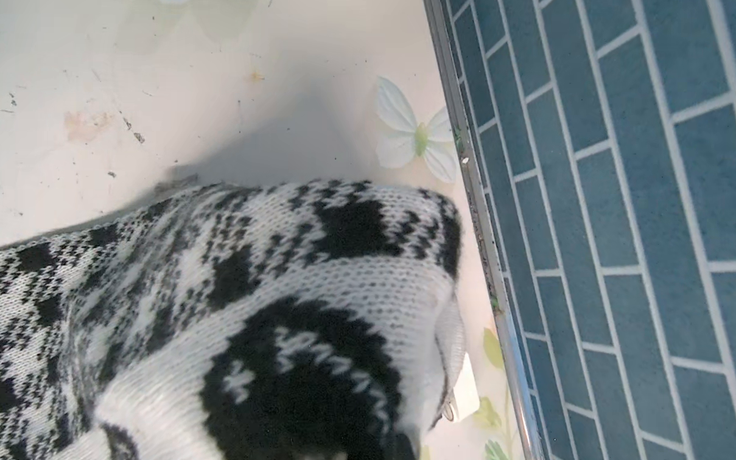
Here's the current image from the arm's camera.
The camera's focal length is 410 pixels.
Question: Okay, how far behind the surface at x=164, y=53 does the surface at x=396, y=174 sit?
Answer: 2.7 inches

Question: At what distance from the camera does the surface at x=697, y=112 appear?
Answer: 10.1 inches

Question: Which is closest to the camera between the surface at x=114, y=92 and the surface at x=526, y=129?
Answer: the surface at x=114, y=92

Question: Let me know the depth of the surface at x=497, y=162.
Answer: 17.3 inches

